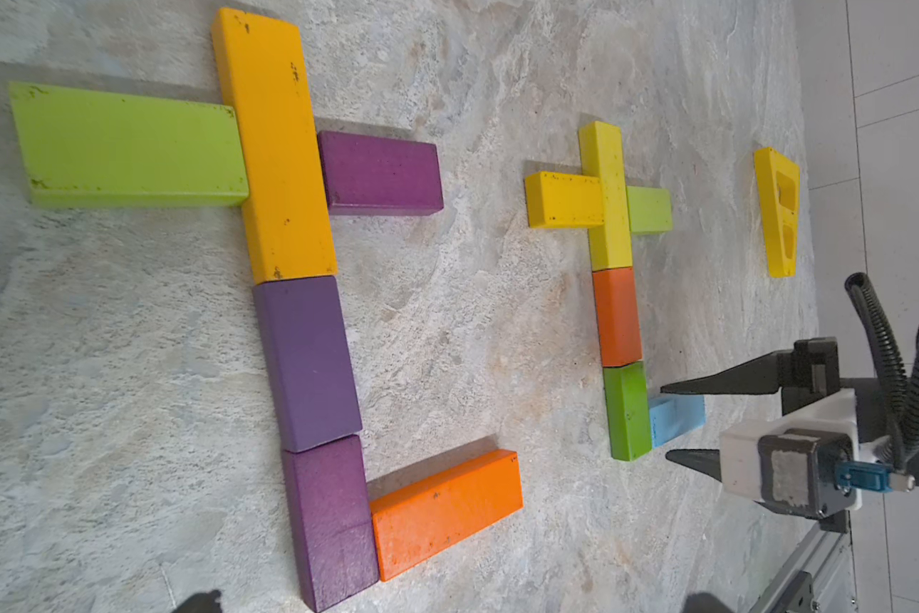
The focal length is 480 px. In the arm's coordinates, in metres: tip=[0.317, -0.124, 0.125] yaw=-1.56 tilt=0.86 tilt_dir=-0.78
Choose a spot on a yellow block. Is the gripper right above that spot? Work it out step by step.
Yellow block: pixel (279, 149)
Going straight down, the gripper lands at: (266, 504)
Gap right in the image ≈ -0.006 m, after correcting for the viewing angle (in raw pixels, the point is right of the landing spot)
Gap up in the image ≈ 0.123 m
Image right, in the arm's axes = (cos(yaw), sin(yaw)) = (cos(-1.56), sin(-1.56)) = (0.011, -1.000)
Image up, in the arm's axes = (-sin(yaw), cos(yaw)) = (1.000, 0.011)
Move = gap right × image right + gap up × image up = -0.006 × (0.011, -1.000) + 0.123 × (1.000, 0.011) = (0.123, 0.007) m
New position = tip + move = (0.317, -0.124) + (0.123, 0.007) = (0.440, -0.117) m
Distance to move = √(0.123² + 0.007²) = 0.123 m
Lined up (within 0.02 m)? 0.123 ≥ 0.02, so no
